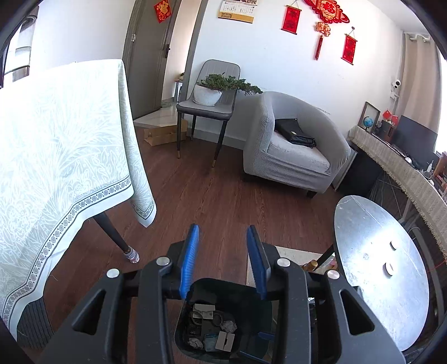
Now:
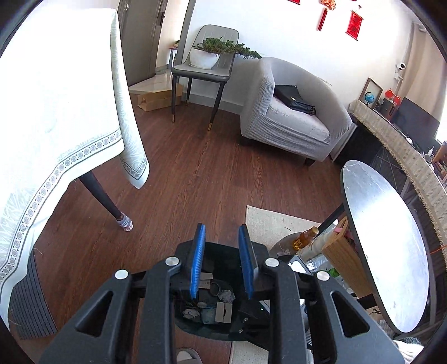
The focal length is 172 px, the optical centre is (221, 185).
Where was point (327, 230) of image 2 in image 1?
[326, 262]
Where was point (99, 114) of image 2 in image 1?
[111, 163]
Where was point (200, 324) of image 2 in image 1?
[202, 351]
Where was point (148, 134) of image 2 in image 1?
[154, 170]
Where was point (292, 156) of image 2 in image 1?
[294, 189]
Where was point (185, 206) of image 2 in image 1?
hidden
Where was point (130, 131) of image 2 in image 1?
[139, 177]
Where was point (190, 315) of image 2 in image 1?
[194, 344]
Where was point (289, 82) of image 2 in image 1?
[289, 115]
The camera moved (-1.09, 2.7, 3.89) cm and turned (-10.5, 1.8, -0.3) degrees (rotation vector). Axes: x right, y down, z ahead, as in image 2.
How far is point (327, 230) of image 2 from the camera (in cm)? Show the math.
Match in image 1: (326, 262)
Lens distortion: too large to triangulate
Depth ≈ 54.3 cm
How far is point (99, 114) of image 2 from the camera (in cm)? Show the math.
Match in image 1: (111, 163)
Lens distortion: too large to triangulate
Depth ≈ 21.6 cm
